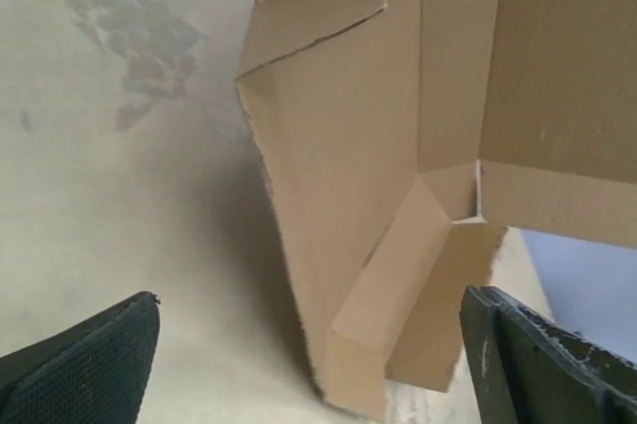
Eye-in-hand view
fingertip-to-cardboard at x=530, y=65 distance (cm):
33.1
